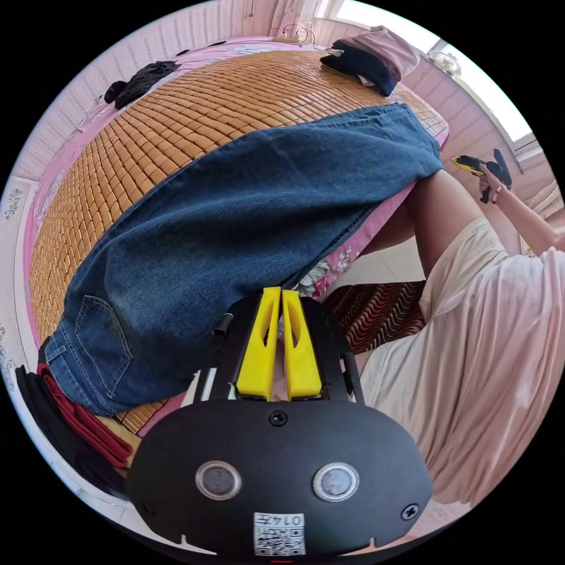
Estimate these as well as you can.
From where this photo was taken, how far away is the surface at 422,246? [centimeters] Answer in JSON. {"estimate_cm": 32.9}
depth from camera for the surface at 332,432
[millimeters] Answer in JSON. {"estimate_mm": 41}
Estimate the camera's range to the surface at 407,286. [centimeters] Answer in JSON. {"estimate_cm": 35.1}
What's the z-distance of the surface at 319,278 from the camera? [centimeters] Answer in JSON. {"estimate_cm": 25.3}
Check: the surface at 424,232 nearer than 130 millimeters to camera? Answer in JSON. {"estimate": false}
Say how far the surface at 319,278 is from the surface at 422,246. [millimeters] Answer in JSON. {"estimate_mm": 322}
